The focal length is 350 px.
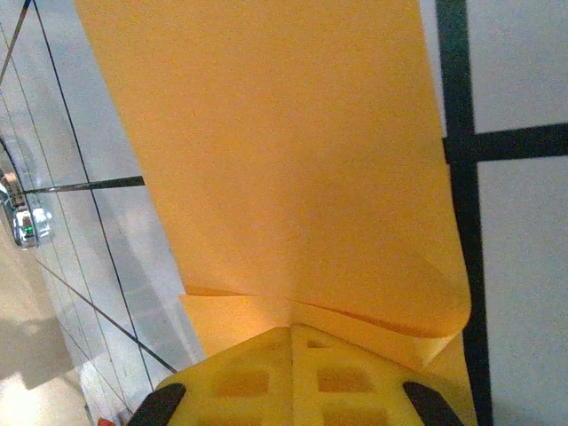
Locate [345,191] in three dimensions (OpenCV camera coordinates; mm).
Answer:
(12, -5, 69)

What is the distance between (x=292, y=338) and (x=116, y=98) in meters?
0.105

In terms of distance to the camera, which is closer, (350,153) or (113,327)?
(350,153)

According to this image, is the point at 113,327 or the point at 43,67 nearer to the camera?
the point at 43,67

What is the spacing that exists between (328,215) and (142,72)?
7.7 cm

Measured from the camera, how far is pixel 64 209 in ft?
0.872

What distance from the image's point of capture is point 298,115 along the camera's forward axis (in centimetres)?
7.2

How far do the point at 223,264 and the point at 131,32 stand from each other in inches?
3.00

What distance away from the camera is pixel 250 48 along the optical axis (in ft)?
0.245

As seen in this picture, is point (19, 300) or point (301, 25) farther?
point (19, 300)

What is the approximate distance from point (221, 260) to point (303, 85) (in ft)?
0.205

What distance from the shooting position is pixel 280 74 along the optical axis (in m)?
0.072

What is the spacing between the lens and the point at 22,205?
40.3cm

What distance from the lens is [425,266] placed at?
0.061m

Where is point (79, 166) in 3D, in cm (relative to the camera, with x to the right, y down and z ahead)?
(-11.8, -2.9, 20.1)

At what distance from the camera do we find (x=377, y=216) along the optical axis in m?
0.066

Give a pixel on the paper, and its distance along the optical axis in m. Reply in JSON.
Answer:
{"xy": [284, 177], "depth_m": 0.080}

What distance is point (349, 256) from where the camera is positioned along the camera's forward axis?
0.241ft
